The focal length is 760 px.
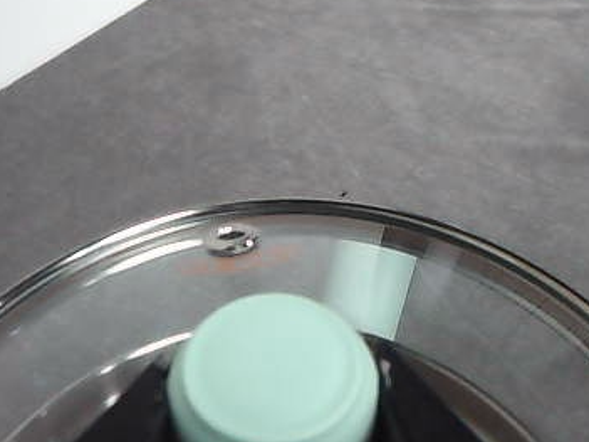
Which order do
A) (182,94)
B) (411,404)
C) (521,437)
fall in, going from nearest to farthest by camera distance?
(411,404) < (521,437) < (182,94)

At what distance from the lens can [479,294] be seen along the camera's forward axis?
18.3 cm

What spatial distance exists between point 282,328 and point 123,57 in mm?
550

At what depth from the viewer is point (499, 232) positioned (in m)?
0.469

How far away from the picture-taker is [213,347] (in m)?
0.112

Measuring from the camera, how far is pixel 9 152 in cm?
52.7

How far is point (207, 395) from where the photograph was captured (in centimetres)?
10.6

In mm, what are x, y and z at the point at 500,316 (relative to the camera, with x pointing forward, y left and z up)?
(180, -48, -22)

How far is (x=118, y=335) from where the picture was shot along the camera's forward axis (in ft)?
0.587

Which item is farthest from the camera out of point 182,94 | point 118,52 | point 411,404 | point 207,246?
point 118,52

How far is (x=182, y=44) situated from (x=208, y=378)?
0.568m

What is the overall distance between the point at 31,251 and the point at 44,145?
11.0 cm

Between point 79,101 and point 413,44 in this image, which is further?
point 413,44

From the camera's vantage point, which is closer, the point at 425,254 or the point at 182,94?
the point at 425,254

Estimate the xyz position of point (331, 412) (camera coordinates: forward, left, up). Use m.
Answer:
(0.104, -0.005, -0.026)

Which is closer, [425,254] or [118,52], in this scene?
[425,254]

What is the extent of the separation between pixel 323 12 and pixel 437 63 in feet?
0.421

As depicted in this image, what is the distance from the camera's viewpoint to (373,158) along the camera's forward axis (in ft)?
1.722

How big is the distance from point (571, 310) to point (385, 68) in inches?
18.26

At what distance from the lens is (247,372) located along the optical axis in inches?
4.27

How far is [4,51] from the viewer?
58.4cm

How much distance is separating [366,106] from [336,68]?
60 millimetres

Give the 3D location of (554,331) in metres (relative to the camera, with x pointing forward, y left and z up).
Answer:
(0.174, -0.058, -0.025)
